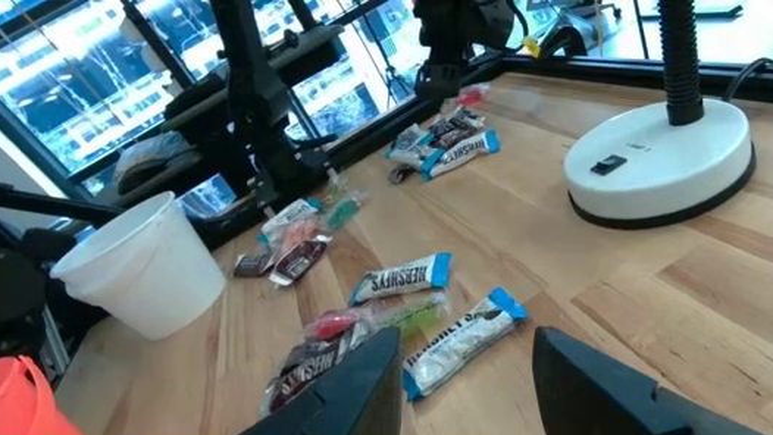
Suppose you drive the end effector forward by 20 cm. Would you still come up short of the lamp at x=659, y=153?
yes

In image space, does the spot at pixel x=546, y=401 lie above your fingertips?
no

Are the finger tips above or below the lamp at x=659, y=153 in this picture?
below

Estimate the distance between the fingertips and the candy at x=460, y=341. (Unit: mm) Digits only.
189

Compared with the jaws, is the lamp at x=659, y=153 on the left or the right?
right

